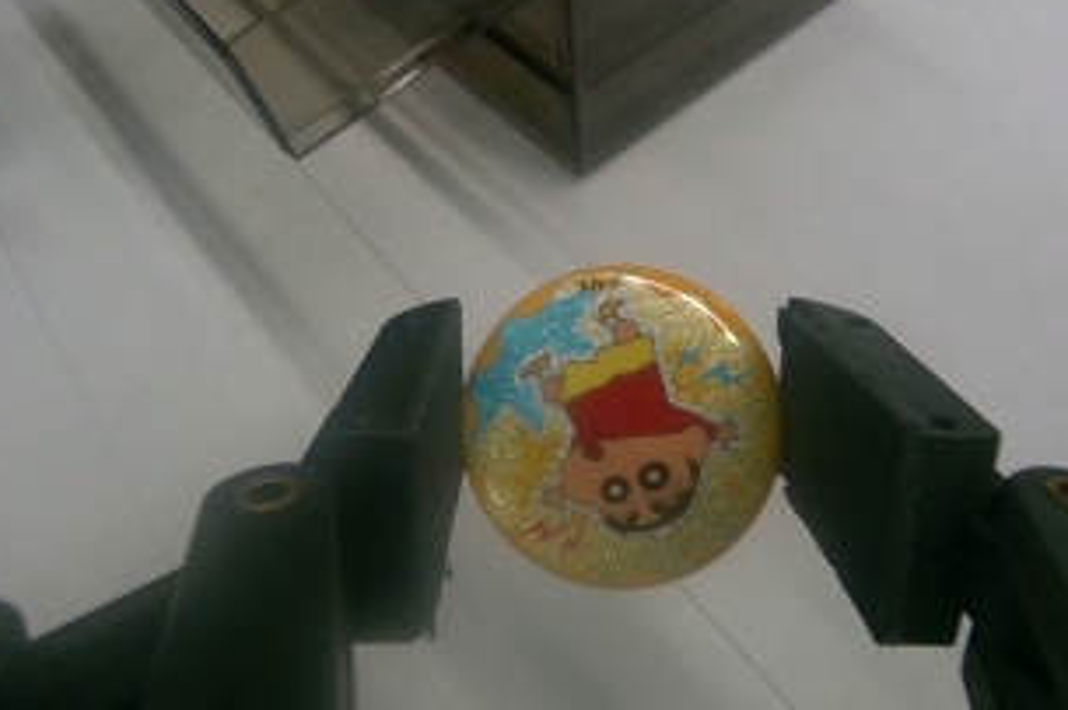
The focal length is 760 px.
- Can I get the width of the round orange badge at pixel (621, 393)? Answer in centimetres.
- 3.5cm, roughly.
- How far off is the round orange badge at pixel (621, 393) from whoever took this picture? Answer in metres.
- Estimated at 0.085m.
